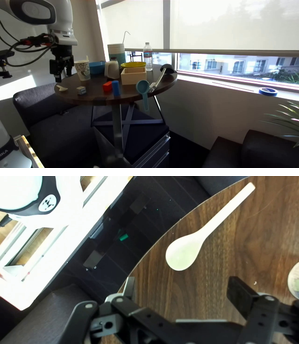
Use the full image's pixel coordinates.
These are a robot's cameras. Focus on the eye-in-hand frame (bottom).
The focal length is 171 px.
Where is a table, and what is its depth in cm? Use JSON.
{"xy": [264, 241], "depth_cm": 23.1}
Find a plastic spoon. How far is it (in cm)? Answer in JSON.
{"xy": [183, 254], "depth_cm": 21.7}
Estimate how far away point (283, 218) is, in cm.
22.9
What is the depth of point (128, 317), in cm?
9.5
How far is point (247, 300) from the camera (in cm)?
12.8
